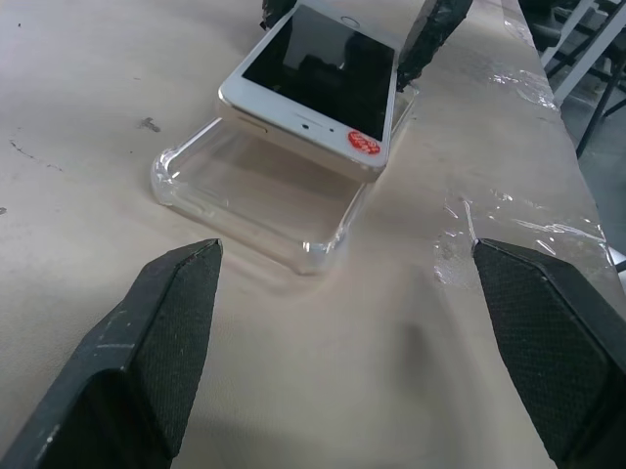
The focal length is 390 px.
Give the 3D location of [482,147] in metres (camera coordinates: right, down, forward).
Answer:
(0.079, -0.042, 0.179)

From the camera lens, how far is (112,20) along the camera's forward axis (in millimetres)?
162

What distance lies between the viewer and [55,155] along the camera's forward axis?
11.2 cm

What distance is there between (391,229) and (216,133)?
6.9 centimetres

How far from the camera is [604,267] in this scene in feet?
0.477

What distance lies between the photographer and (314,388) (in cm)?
9.3

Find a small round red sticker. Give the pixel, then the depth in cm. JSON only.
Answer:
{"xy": [365, 145], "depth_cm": 12.4}

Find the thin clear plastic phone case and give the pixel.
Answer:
(258,200)

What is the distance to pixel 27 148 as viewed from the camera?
11.1 centimetres

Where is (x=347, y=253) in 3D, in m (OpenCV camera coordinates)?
(0.011, 0.005, 0.119)

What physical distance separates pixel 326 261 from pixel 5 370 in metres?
0.079

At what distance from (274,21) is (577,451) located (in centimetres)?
17.9

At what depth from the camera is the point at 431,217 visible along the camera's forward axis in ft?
0.455

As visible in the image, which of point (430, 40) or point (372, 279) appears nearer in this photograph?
point (372, 279)

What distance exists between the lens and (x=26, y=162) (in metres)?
0.108

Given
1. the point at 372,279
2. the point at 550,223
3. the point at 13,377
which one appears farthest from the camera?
the point at 550,223

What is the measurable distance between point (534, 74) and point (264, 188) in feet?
0.761

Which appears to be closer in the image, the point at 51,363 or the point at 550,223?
the point at 51,363

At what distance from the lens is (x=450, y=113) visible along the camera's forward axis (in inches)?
7.58
